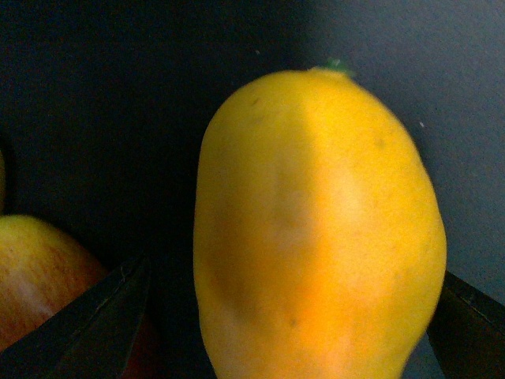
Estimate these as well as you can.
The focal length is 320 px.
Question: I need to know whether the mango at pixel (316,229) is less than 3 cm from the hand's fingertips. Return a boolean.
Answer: False

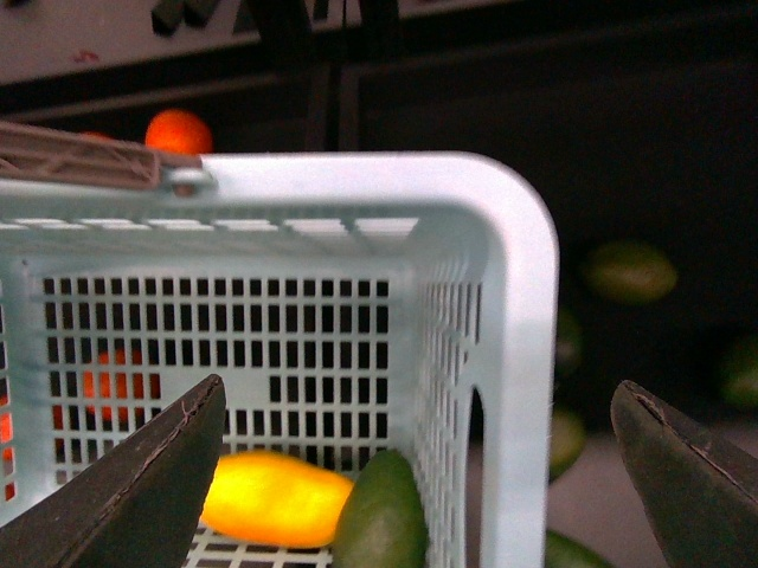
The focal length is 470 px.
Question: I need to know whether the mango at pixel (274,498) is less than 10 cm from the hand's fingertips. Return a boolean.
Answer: False

